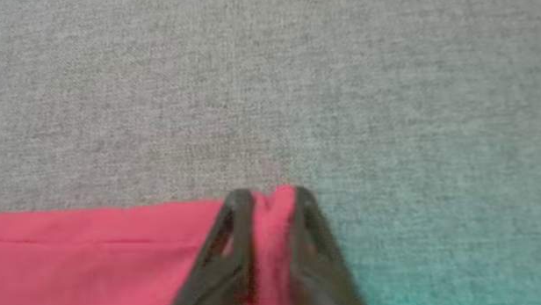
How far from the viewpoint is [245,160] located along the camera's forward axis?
4.49 inches

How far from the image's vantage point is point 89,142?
0.13m

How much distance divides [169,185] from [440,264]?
0.07 m

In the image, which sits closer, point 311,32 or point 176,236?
point 176,236

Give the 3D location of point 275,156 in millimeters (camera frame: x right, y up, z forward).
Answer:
(1, -1, 113)

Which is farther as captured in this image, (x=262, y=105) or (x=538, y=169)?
(x=262, y=105)

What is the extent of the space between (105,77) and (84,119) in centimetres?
1.5

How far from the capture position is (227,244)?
0.09 meters

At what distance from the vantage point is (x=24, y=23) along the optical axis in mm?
161

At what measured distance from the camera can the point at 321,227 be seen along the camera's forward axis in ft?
0.29

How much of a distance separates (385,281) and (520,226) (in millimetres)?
32

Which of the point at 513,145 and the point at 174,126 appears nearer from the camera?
the point at 513,145

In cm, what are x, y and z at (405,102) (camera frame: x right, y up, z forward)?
(3.5, 1.3, 11.2)

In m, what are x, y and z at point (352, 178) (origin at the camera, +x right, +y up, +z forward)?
(0.020, -0.006, 0.106)

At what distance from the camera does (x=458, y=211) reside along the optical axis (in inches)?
3.86

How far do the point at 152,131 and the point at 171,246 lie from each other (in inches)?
1.43

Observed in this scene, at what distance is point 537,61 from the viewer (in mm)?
110

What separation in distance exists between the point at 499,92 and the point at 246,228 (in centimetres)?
7.1

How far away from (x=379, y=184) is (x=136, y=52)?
88 mm

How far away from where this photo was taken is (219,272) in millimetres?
78

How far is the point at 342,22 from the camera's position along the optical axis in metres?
0.13
